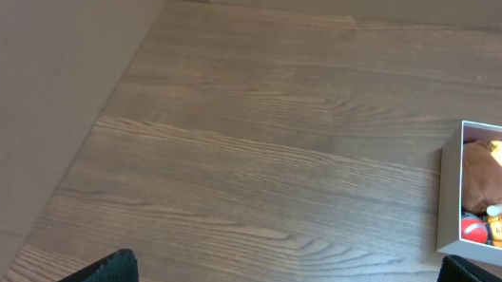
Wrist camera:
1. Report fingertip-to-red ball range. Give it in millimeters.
440mm
